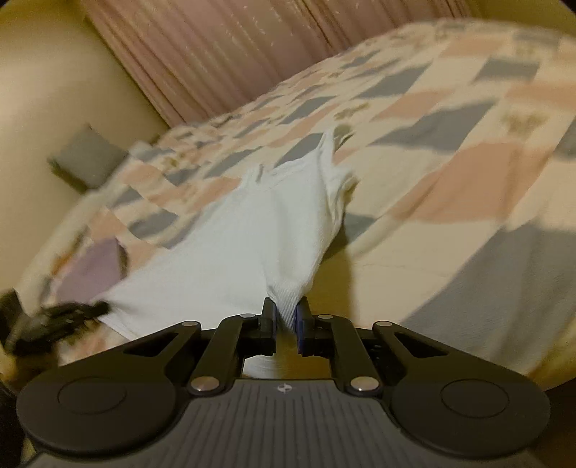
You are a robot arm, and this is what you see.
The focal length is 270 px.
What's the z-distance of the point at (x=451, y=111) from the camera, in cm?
The distance from the camera to the point at (x=451, y=111) is 32.3 cm.

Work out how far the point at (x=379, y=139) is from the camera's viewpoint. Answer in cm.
The point at (x=379, y=139) has a depth from the camera of 35.9 cm.

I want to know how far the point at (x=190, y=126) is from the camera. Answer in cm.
Along the camera's viewing axis, the point at (x=190, y=126) is 135.9 cm out.

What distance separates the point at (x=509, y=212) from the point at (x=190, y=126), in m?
As the crow flies, the point at (x=509, y=212) to the point at (x=190, y=126) is 1.536 m.

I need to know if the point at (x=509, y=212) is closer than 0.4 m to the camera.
yes

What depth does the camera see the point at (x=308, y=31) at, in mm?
In camera coordinates, the point at (x=308, y=31) has a depth of 1458 mm.

